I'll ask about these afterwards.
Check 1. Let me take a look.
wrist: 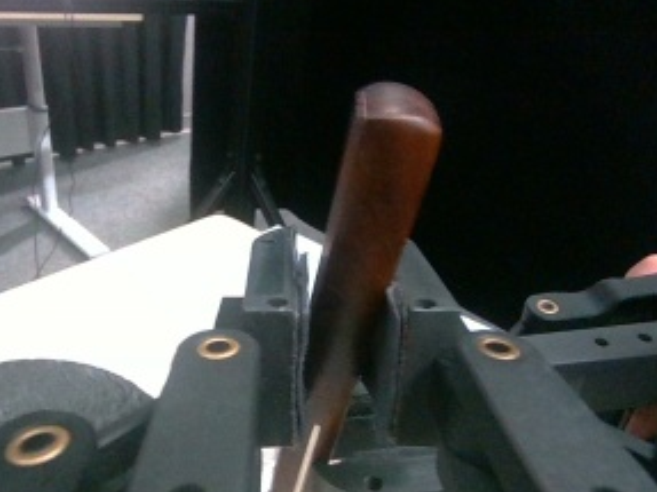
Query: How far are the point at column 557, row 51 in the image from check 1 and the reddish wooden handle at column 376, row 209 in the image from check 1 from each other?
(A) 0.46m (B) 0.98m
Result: (B)
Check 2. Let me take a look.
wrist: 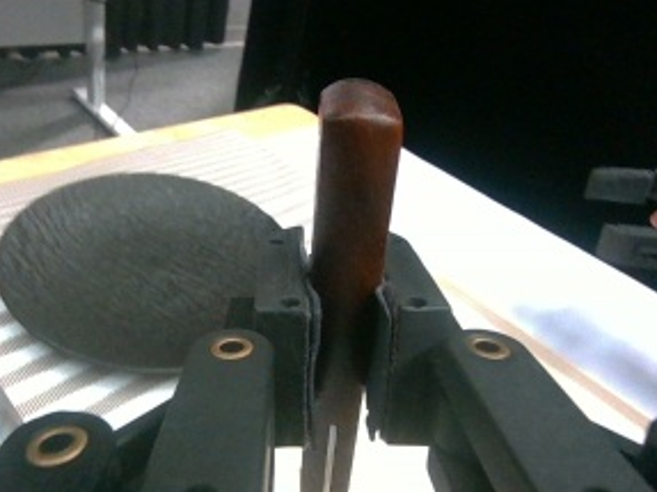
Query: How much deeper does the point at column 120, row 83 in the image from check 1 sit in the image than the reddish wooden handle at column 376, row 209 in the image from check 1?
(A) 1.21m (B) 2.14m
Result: (B)
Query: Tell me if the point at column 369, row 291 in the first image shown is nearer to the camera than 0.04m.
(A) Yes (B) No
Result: (B)
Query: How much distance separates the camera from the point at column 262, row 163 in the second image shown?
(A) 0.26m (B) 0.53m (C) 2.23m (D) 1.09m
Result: (B)
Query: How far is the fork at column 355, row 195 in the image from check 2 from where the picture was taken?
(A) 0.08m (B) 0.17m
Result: (A)
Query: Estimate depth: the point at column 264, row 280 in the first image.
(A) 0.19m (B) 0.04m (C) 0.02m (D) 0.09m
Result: (D)
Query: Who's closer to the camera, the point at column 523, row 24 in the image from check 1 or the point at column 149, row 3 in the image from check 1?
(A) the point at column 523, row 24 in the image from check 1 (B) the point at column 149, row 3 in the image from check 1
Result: (A)
